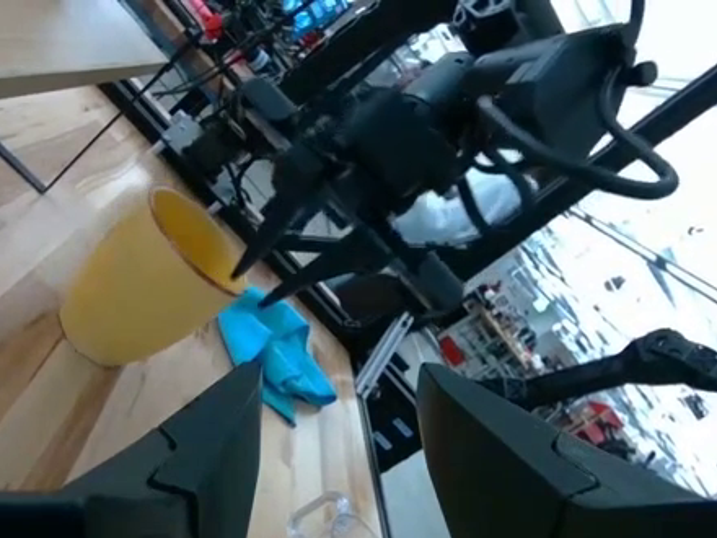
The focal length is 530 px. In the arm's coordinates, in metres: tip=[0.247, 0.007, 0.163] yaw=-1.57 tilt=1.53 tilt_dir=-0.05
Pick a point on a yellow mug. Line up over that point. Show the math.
Yellow mug: at (153, 287)
Spot straight below the gripper: below the image
Error right in the image ≈ -0.021 m
Error up in the image ≈ 0.175 m
Image right, in the arm's axes = (cos(yaw), sin(yaw)) = (cos(-1.57), sin(-1.57)) = (0.001, -1.000)
Image up, in the arm's axes = (-sin(yaw), cos(yaw)) = (1.000, 0.001)
Move = error right · image right + error up · image up = -0.021 · (0.001, -1.000) + 0.175 · (1.000, 0.001) = (0.175, 0.021) m
Target = tip + move = (0.247, 0.007) + (0.175, 0.021) = (0.422, 0.028) m
Length of the move = √(0.175² + 0.021²) = 0.176 m
Lined up to begin with (within 0.02 m)? 0.176 ≥ 0.02, so no
